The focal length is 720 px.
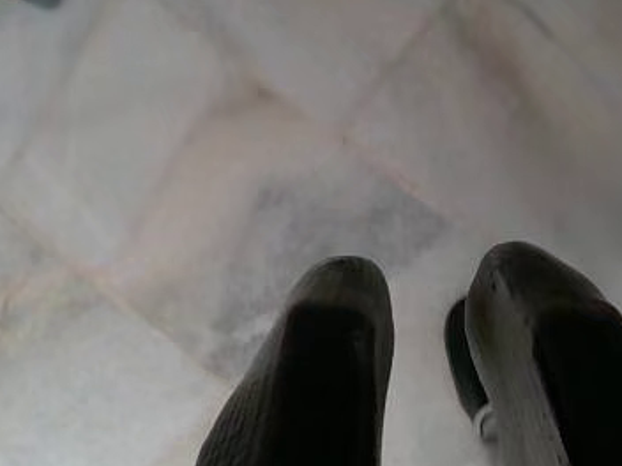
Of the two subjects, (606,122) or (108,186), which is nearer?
(606,122)

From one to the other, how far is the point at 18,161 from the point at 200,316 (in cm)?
25.6

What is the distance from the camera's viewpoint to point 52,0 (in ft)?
2.584

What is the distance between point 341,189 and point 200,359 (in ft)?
0.707

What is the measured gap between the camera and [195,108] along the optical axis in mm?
739

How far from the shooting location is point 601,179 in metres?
0.659

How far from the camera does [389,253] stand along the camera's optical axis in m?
0.687

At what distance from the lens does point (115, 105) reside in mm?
757

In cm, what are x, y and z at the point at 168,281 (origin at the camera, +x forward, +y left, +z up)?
(72.6, 13.9, -4.9)

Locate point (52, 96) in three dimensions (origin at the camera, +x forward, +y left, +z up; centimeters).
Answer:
(77.3, 26.8, 14.3)

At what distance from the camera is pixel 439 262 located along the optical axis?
2.224 ft

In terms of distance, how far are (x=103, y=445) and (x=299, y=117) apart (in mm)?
377

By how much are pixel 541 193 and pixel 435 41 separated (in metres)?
0.183

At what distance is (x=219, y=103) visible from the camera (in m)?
0.734

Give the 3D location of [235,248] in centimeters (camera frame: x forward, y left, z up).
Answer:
(71.6, 7.2, -1.5)

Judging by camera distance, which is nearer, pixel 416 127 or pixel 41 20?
pixel 416 127

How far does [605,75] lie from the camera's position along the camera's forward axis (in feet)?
2.191

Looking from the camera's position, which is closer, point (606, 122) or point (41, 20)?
point (606, 122)

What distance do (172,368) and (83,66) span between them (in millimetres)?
327

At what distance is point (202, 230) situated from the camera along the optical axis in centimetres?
72.4

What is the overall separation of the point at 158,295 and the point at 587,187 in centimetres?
43.1
